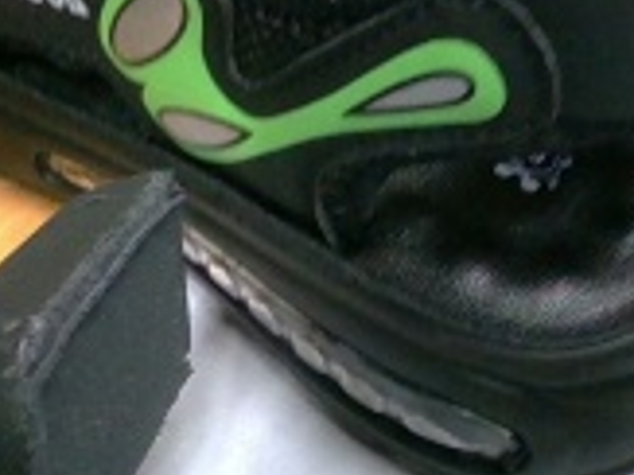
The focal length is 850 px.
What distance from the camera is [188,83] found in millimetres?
106

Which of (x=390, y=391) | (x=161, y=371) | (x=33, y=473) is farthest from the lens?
(x=390, y=391)

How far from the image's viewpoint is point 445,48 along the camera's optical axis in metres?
0.079

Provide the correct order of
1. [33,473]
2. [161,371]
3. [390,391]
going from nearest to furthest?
[33,473]
[161,371]
[390,391]

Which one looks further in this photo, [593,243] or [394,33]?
[593,243]

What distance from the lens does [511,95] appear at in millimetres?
79

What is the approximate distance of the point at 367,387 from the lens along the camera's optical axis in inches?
4.62

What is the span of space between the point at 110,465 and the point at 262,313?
4.8cm

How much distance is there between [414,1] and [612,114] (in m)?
0.022

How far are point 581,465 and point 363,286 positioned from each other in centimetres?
3.8

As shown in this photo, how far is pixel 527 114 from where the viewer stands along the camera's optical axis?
80 millimetres

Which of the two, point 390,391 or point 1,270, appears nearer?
point 1,270

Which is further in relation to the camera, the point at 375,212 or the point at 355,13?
the point at 375,212

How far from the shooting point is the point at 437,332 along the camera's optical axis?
0.103m

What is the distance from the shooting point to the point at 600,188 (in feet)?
0.358

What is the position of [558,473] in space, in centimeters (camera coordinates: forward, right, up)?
(11.3, 3.2, -3.1)

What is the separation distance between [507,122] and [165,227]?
0.037 meters

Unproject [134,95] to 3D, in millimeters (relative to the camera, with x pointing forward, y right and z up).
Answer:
(116, -24, 19)

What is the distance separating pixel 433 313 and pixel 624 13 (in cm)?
4.5

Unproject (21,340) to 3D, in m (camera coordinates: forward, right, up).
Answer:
(0.069, -0.022, -0.008)

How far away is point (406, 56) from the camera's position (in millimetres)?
82

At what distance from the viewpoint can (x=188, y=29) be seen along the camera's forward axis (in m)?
0.102

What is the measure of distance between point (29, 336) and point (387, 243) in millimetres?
50
